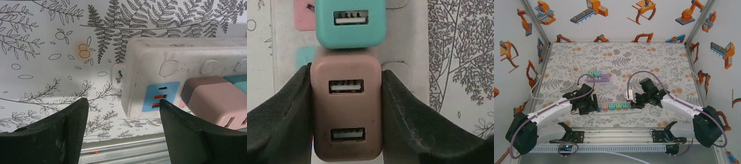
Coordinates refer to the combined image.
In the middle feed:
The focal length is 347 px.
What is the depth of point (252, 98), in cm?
19.8
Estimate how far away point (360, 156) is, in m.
0.127
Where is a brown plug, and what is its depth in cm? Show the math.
Pixel: (347, 125)
Opposite edges: (345, 51), (348, 160)
Apparent size = sqrt((348 - 345)^2 + (160 - 51)^2) = 109 px
Real size ≈ 4.0 cm
Depth = focal length * real size / apparent size = 347 * 4.0 / 109 = 12.7 cm
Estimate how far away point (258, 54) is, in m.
0.197
